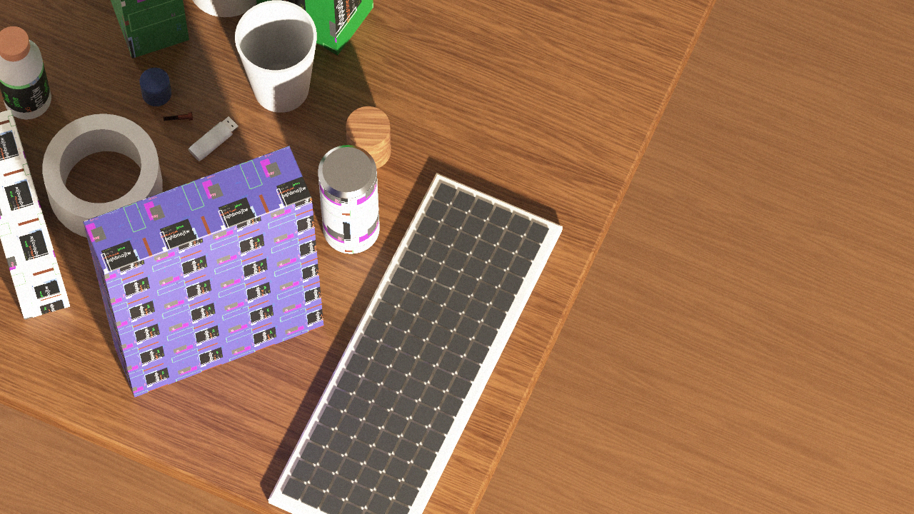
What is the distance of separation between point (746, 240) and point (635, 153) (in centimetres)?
92.9

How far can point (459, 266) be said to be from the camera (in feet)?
10.01

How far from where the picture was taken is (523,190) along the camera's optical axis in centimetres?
310.0

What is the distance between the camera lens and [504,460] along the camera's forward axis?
390.8 cm

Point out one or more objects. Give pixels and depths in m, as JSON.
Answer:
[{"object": "keyboard", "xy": [418, 357], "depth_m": 3.018}, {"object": "cup", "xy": [277, 53], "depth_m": 3.132}]

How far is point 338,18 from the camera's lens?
121.90 inches

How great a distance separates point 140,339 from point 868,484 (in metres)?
1.27

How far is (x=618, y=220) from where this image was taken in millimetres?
4033

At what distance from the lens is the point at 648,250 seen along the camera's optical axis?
4.02 metres

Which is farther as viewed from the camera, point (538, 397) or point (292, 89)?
point (538, 397)

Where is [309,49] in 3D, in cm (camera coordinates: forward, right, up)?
(308.6, -13.8, 19.5)

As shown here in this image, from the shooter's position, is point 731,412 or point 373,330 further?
point 731,412

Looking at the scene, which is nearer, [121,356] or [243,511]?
[121,356]

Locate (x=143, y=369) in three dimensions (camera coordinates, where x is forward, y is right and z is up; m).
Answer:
(2.966, -0.283, -0.101)

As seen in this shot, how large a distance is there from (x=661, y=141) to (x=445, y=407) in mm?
1147

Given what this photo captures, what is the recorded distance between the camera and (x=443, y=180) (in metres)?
3.09

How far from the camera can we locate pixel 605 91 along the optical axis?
3142mm

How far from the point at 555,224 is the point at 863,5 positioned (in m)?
1.20
